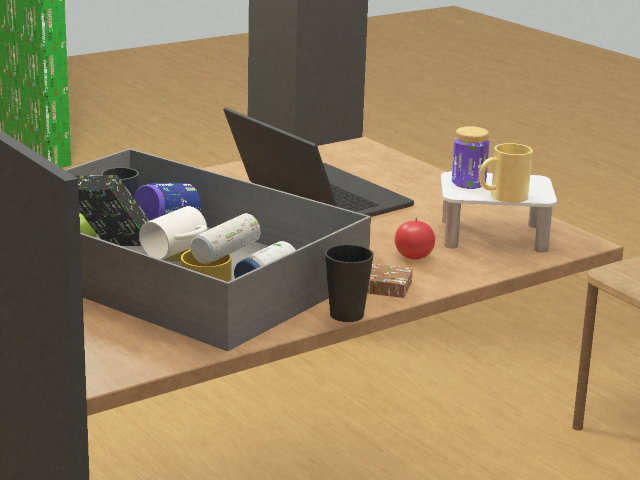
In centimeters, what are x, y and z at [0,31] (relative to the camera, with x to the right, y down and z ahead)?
(-133.1, -86.9, 575.4)

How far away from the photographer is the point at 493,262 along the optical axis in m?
2.63

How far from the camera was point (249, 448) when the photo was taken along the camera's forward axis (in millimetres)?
3608

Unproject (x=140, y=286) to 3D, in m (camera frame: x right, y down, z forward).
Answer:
(-0.302, 0.078, 2.322)

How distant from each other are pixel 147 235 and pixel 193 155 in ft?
11.08

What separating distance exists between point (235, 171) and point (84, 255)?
0.75m

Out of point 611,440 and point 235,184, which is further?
point 611,440

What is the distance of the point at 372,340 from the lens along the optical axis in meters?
4.23

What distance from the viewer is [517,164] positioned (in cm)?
260.8

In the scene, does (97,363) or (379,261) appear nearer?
(97,363)

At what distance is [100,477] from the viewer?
3.46m

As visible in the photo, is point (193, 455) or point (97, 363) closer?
point (97, 363)

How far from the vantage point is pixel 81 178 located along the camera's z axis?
2.49m

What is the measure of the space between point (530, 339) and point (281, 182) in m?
1.63

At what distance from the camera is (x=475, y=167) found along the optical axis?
105.60 inches

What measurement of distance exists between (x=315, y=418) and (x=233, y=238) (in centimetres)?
147.0

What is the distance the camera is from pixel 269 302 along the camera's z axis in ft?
7.55

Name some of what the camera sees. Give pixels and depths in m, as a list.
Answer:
- box (390, 280): 2.463 m
- can (225, 238): 2.374 m
